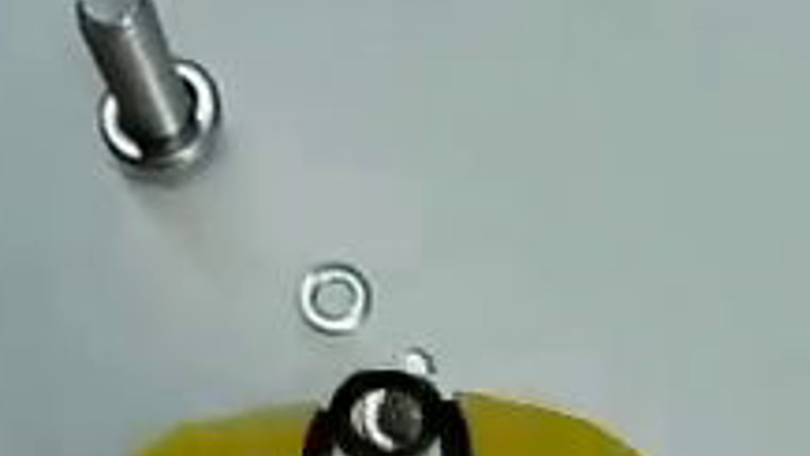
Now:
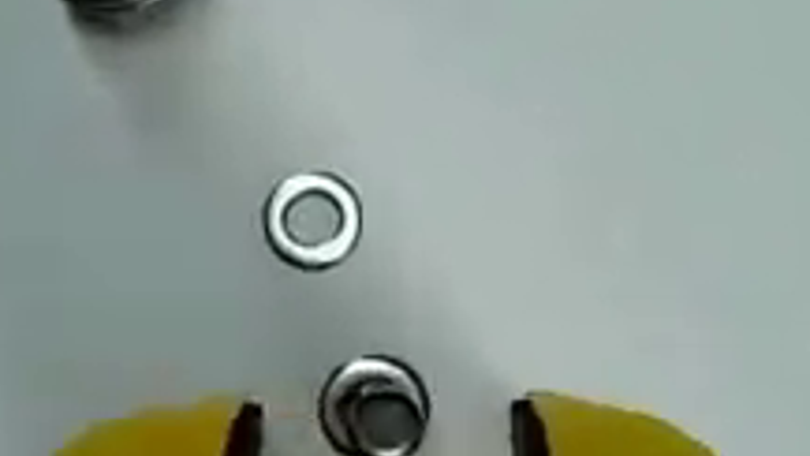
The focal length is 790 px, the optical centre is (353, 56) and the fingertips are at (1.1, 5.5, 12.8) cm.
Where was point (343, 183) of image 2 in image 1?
[356, 271]
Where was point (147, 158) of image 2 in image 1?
[195, 279]
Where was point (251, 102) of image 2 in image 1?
[274, 224]
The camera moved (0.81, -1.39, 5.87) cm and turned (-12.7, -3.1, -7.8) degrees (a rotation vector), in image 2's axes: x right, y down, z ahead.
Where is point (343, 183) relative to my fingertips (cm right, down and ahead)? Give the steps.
In image 1: (356, 271)
Lens distortion: small
Without the rotation = (356, 271) rotated by (12.7, 3.1, 7.8) degrees = (381, 93)
Disparity in y = 93 − 183 = -90 px
Pixels from centre = 93 − 56 = 37 px
Depth = (focal length × move down − pixels from centre × move ahead) ÷ disparity = (790 × (-1.39) − 37 × 5.87) ÷ (-90) = (-1098.1 − 217.19) ÷ (-90) = -1315.29 ÷ (-90) = 14.6 cm
Right of the camera = (x − centre x) × depth ÷ focal length = (343 − 353) × 14.6 ÷ 790 = -0.2 cm
Down from the camera = (y − centre y) × depth ÷ focal length = (183 − 56) × 14.6 ÷ 790 = 2.3 cm
Offset = (right, down, depth) − fingertips = (-0.2, 2.3, 14.6) − (1.1, 5.5, 12.8) = (-1.3, -3.2, 1.8) cm
Is that point where the fingertips would close? no
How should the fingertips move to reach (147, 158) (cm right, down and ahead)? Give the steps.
In image 1: (195, 279)
Lens distortion: small
Without the rotation = (195, 279) rotated by (12.7, 3.1, 7.8) degrees = (228, 78)
Disparity in x = 228 − 147 = 81 px
Pixels from centre = 228 − 353 = -125 px
Depth = (focal length × move right − pixels from centre × move ahead) ÷ disparity = (790 × 0.81 − (-125) × 5.87) ÷ 81 = (639.9 − (-733.75)) ÷ 81 = 1373.65 ÷ 81 = 17.0 cm
Right of the camera ≈ -4.5 cm
Down from the camera ≈ 2.3 cm
Offset = (right, down, depth) − fingertips = (-4.5, 2.3, 17.0) − (1.1, 5.5, 12.8) = (-5.6, -3.2, 4.2) cm
Is that point where the fingertips would close? no
